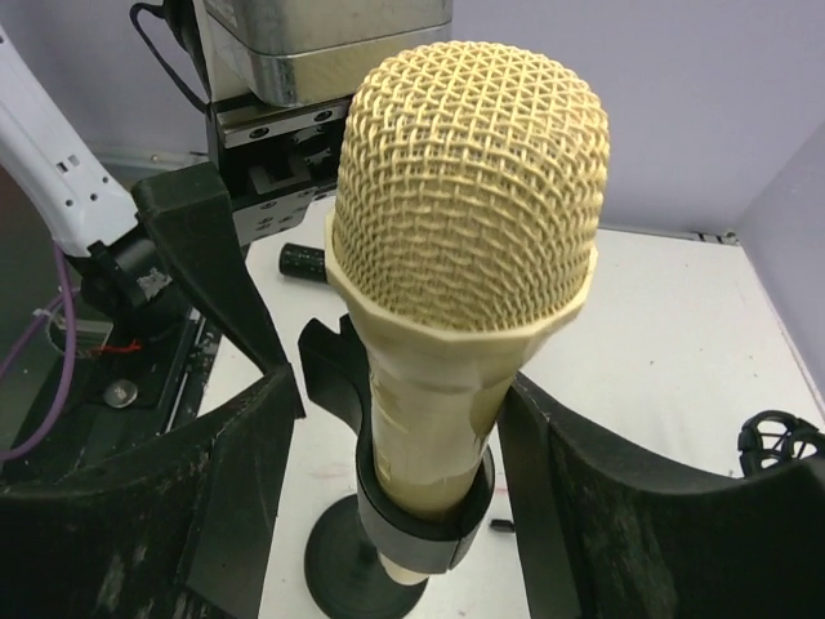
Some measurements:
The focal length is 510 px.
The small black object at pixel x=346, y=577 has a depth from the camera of 16.7 inches.
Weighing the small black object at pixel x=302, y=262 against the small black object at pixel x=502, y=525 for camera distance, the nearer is the small black object at pixel x=502, y=525.
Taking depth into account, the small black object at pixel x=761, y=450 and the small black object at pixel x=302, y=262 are 18.6 inches apart.
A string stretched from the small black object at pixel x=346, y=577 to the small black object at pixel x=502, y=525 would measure 5.8 inches.
